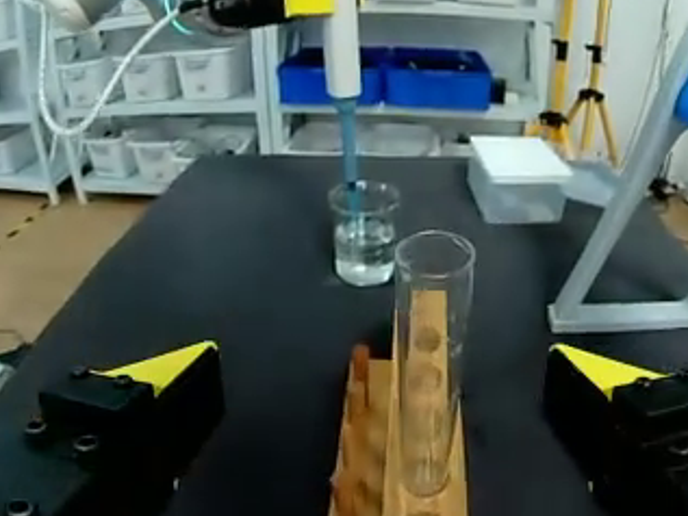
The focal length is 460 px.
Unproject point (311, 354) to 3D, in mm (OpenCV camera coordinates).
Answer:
(-27, 78, 366)

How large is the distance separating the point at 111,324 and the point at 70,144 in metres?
2.221

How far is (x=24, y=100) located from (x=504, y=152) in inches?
120.39

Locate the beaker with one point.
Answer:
(361,233)

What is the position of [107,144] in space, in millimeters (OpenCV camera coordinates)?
(-1230, -538, 2084)

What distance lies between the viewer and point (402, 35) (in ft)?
6.862

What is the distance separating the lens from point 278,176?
656 millimetres

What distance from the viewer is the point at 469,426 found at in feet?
0.977

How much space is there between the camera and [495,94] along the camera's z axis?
1736mm

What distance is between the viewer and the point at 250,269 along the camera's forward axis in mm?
467

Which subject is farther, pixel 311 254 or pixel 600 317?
pixel 311 254

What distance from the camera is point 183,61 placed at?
5.777 ft

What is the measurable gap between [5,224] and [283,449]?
263.1cm

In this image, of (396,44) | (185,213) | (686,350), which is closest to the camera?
(686,350)

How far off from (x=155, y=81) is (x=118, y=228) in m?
0.727

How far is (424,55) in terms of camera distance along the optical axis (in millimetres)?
2034

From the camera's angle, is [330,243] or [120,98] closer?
[330,243]

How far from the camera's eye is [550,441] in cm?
27.5
